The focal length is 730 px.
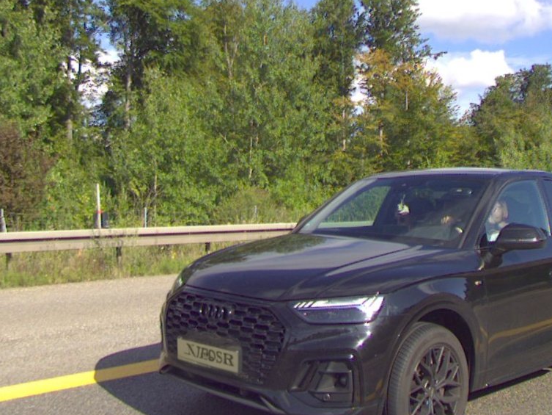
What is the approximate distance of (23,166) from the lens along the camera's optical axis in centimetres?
1929

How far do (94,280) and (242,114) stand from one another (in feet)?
66.2

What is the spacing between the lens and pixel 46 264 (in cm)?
1108

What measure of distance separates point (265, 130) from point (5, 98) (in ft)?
35.4

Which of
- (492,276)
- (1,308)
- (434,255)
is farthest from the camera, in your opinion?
(1,308)

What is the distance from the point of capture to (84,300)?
29.4 feet

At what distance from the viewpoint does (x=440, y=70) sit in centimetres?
6993

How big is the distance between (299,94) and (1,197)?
15.1 meters

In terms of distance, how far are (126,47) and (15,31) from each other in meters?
37.3

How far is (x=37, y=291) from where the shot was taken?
9667 millimetres

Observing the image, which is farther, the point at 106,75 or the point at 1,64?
the point at 106,75

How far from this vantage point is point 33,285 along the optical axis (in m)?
10.1

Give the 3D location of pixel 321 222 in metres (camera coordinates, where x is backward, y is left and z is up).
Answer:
(-5.89, -0.36, -0.11)

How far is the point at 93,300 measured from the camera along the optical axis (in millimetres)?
9050

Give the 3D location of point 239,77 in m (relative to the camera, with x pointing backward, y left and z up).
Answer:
(-29.49, 1.54, 5.09)

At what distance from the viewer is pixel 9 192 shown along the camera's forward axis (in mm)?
18911

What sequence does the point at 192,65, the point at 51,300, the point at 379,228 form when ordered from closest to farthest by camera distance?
the point at 379,228 < the point at 51,300 < the point at 192,65

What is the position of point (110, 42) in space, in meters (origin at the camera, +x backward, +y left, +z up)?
(-67.57, 15.71, 15.05)

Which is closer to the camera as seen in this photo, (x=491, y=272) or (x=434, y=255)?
(x=434, y=255)

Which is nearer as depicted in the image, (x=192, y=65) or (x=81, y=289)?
(x=81, y=289)

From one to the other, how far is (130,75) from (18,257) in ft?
164

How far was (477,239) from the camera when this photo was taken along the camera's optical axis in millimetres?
4838

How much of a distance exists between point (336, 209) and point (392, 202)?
2.74ft
